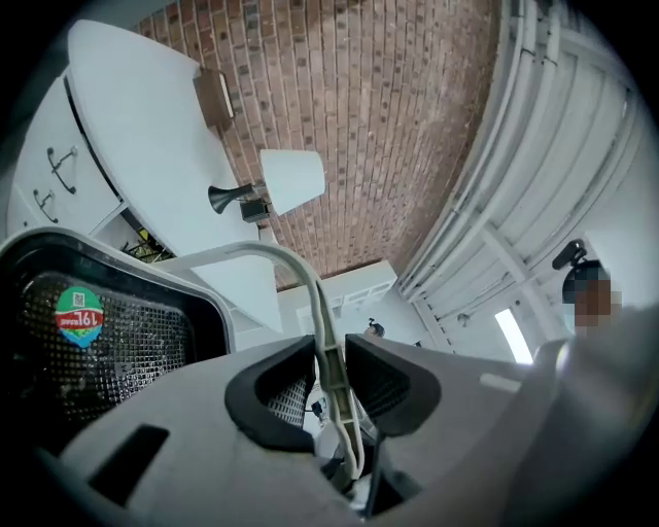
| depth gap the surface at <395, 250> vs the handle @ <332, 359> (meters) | 1.70 |
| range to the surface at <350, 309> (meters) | 2.16 |
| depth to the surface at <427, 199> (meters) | 1.26 |
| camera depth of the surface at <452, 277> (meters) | 1.99 |
